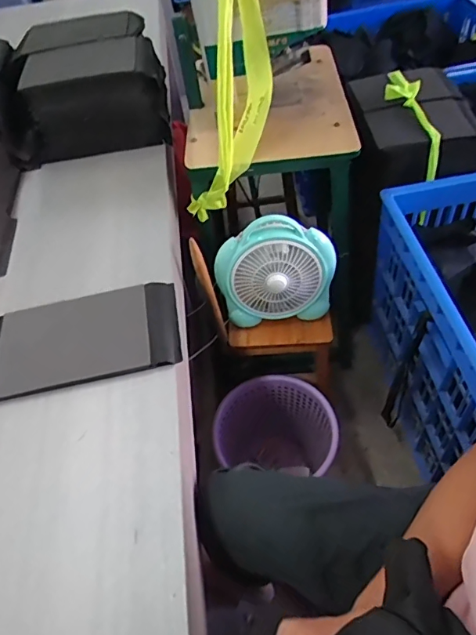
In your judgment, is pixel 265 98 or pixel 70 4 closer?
pixel 265 98

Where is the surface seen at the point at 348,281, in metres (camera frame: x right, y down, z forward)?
(0.279, -0.090, 1.226)

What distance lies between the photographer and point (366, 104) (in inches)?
44.42

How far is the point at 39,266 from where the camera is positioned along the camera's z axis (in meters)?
0.82

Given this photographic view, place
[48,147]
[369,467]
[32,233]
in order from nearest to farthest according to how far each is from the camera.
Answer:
[32,233], [48,147], [369,467]

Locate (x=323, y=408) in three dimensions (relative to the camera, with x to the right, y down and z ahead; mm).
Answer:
(194, 205, 1102)

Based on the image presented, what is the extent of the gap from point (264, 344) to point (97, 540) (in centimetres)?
57.4

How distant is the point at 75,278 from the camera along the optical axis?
2.661 feet

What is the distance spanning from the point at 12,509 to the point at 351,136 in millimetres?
838

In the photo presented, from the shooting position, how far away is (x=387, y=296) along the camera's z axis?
1192 millimetres

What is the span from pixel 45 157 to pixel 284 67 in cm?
53.1

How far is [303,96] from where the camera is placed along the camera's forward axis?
1.03m

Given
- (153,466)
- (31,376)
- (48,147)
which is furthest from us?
(48,147)

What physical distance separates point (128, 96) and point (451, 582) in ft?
2.95

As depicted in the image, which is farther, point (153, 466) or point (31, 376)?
point (31, 376)

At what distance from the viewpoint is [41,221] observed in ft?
2.87

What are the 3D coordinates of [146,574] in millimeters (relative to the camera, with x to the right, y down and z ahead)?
(-96, 267, 505)

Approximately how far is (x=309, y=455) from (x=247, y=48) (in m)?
0.94

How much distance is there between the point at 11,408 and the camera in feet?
2.10

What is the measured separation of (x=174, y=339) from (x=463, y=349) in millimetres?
493

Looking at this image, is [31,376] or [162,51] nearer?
[31,376]

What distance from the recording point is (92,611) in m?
0.49

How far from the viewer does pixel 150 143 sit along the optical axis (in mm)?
1002
